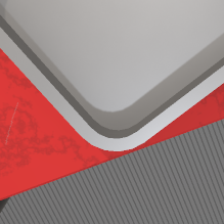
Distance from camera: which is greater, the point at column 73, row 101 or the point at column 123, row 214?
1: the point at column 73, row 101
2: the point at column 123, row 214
2: the point at column 123, row 214
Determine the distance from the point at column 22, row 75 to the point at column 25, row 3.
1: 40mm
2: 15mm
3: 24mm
1: 40mm
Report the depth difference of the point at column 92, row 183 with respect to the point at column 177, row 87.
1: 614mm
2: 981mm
2: 981mm
